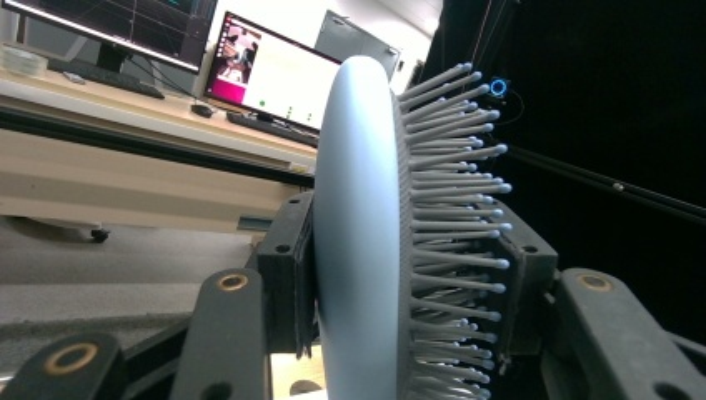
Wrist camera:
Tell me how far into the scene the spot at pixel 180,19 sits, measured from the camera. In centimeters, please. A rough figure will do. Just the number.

142

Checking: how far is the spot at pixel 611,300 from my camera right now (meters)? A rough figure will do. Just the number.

0.07

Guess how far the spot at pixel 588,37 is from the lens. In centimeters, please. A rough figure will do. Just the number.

114

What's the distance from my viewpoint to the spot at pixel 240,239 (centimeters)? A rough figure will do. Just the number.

222

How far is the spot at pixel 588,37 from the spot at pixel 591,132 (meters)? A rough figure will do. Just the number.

0.30

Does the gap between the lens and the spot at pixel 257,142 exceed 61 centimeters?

Yes

